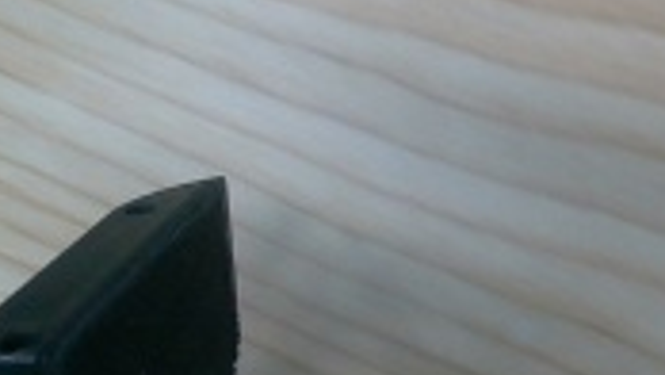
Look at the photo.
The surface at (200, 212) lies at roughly 9 cm from the camera.
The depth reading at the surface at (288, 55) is 13 cm.
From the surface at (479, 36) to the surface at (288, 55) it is 3 cm.
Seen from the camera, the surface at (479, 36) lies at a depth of 13 cm.
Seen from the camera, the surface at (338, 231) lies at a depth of 12 cm.
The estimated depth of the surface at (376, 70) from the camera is 13 cm.
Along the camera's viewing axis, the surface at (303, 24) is 13 cm out.
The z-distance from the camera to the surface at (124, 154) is 13 cm.
